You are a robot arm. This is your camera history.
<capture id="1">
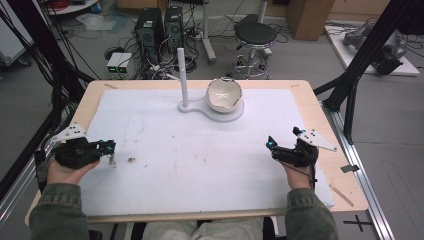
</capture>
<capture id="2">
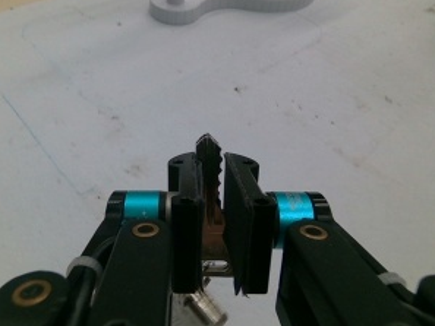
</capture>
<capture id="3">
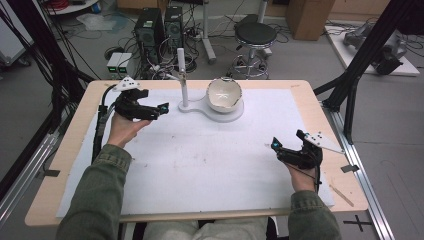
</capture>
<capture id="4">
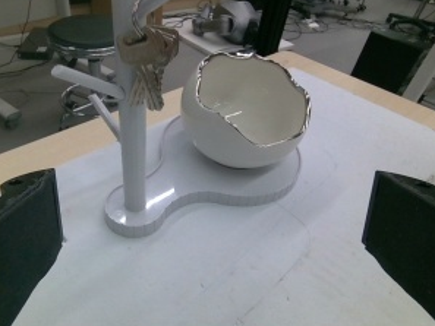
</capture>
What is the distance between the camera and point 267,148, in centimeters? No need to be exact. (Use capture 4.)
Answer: That's 30 cm.
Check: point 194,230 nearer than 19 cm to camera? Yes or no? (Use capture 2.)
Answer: yes
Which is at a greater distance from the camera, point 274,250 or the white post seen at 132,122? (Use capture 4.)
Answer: It would be point 274,250.
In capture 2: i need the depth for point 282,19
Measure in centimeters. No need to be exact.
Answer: Somewhere near 39 cm.
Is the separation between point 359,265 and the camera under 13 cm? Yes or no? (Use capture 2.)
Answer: yes
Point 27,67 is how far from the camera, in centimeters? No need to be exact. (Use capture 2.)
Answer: Roughly 28 cm from the viewpoint.
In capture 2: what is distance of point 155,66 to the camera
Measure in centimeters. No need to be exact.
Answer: 30 cm from the camera.
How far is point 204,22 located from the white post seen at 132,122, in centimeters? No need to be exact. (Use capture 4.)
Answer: I get 230 cm.
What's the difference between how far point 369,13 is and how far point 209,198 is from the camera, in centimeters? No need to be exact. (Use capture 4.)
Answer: About 319 cm.
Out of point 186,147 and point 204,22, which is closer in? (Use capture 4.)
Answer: Looks like point 186,147.
